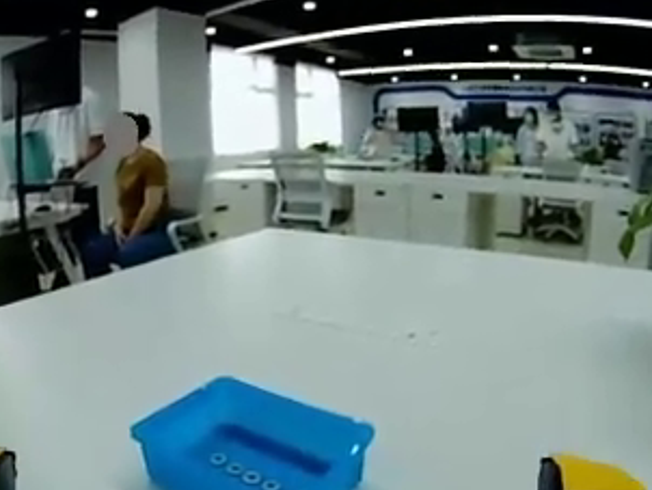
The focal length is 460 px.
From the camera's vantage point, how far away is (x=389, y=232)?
2.935 meters

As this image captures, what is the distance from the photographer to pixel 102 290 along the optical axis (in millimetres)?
830

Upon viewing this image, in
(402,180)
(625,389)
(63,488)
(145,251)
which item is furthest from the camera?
(402,180)

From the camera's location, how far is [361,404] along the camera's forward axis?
46.9 centimetres

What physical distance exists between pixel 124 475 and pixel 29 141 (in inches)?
74.10

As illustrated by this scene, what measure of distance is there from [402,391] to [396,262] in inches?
21.82

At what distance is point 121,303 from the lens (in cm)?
76.0

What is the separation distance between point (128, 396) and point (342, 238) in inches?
34.84

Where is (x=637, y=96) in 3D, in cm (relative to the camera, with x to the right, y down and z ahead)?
(423.9, -193.9, 481.2)

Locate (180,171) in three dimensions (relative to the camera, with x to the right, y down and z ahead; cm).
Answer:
(-82.5, -42.0, 247.6)

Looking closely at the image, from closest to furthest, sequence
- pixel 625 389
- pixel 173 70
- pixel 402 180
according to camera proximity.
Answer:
pixel 625 389
pixel 402 180
pixel 173 70

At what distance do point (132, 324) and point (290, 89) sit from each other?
538.3cm

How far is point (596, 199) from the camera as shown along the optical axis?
2328 millimetres

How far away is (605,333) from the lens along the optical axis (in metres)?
0.610

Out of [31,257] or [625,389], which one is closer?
[625,389]

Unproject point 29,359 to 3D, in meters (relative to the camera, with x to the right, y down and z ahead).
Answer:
(-0.408, 0.163, 0.522)

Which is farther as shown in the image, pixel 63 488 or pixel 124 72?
pixel 124 72

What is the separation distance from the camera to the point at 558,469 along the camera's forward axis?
97mm

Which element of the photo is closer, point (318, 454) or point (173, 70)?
point (318, 454)

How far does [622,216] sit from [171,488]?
106.23 inches

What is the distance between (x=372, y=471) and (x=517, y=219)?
181.13 inches

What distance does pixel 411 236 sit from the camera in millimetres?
2869

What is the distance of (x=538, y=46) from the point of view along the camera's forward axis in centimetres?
493.8
